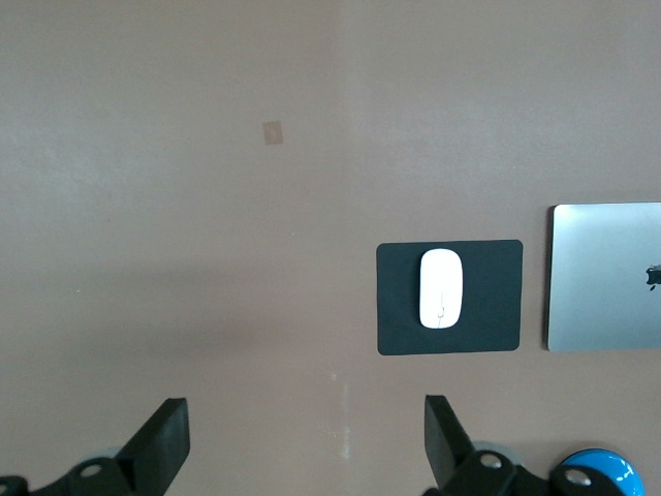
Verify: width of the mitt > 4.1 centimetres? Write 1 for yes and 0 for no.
can't see any mitt
